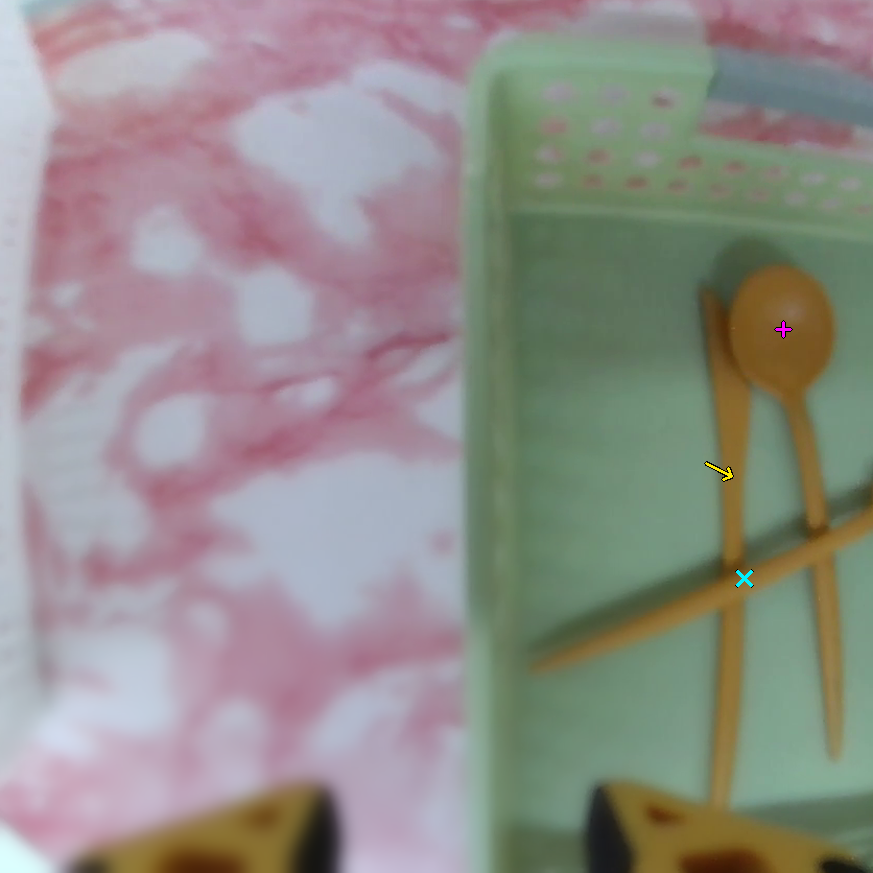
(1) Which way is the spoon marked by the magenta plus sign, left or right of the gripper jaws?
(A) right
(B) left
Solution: A
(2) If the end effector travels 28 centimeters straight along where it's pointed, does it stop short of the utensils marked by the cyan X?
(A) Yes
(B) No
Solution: B
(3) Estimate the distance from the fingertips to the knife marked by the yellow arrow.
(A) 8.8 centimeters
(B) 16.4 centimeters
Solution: B
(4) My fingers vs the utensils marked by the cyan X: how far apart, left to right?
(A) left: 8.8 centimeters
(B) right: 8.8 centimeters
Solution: B
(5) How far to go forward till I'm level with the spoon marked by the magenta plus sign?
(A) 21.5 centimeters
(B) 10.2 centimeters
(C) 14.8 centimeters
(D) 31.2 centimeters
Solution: C
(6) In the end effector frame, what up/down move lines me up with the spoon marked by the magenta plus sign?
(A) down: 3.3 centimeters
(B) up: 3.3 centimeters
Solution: B
